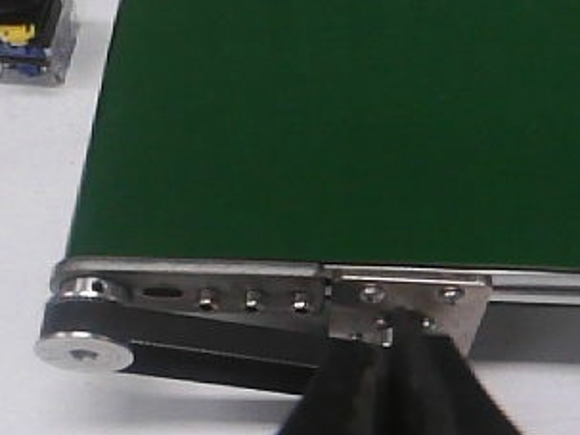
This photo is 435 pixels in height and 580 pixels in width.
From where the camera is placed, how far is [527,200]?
0.295 m

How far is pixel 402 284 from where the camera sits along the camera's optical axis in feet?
0.937

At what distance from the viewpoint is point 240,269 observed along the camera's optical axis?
285 mm

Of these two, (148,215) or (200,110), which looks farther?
(200,110)

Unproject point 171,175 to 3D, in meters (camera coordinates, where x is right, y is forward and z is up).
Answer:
(-0.037, 0.303, 0.013)

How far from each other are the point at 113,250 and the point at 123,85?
0.209 ft

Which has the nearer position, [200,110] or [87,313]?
[87,313]

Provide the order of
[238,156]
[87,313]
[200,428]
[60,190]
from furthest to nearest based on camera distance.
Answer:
[60,190] > [200,428] > [238,156] > [87,313]

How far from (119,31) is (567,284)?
17.6cm

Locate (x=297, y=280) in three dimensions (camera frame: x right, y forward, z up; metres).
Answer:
(0.002, 0.285, -0.019)

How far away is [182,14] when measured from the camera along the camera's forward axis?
13.31 inches

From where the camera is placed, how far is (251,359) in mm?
288

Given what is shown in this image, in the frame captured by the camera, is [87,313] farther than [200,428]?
No

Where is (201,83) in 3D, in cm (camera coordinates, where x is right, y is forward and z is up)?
(-3.0, 32.2, 4.5)

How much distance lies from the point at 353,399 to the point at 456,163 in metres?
0.217

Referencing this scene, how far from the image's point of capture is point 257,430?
1.096 feet

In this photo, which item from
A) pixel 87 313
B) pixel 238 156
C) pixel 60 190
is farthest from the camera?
pixel 60 190

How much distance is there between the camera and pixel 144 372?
296mm

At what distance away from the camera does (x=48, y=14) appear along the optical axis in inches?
15.34

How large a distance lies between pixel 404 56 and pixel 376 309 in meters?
0.091

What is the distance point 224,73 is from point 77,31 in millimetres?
128

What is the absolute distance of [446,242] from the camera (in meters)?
0.288

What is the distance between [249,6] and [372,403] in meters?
0.264
